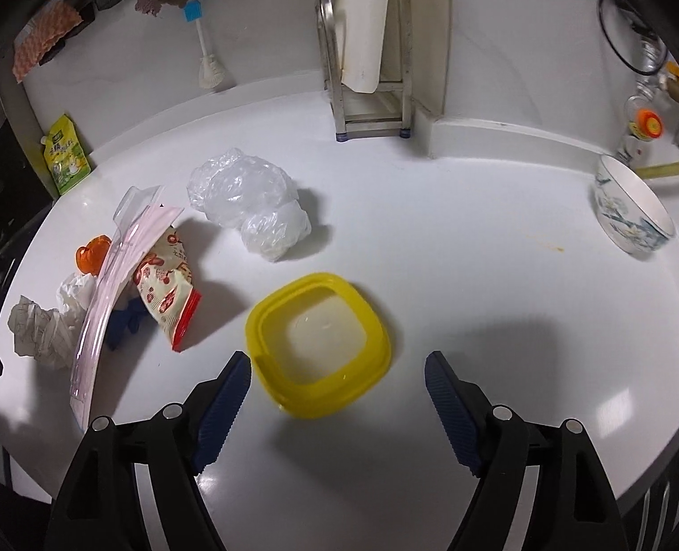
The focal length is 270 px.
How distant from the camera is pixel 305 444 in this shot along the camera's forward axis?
113 millimetres

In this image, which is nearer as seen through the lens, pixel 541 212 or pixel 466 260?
pixel 466 260

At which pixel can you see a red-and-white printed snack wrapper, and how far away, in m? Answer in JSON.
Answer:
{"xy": [167, 286], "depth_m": 0.140}

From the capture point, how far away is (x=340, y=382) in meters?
0.116

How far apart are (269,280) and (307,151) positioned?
6.20 inches

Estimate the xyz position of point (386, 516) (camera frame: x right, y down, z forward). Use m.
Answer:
(0.022, 0.110, 0.088)

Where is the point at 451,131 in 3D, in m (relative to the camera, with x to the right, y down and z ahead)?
(0.104, -0.137, 0.216)

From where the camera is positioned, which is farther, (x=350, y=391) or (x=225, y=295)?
(x=225, y=295)

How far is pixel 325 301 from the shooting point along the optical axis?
0.157m

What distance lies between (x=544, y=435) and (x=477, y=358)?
2.77 inches

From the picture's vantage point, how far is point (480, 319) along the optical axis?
142 mm

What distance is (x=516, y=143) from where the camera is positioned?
0.723ft

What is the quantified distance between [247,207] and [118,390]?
0.153 m

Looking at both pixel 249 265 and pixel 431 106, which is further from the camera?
pixel 431 106

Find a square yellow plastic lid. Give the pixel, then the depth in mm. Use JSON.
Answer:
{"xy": [319, 344], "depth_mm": 143}

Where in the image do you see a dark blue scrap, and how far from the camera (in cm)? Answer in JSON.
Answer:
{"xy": [125, 322], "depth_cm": 14.4}

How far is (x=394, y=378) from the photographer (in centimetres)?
12.9

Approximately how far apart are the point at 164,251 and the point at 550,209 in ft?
1.057

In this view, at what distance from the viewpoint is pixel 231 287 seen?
16.8cm

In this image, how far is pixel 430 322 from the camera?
0.145 meters
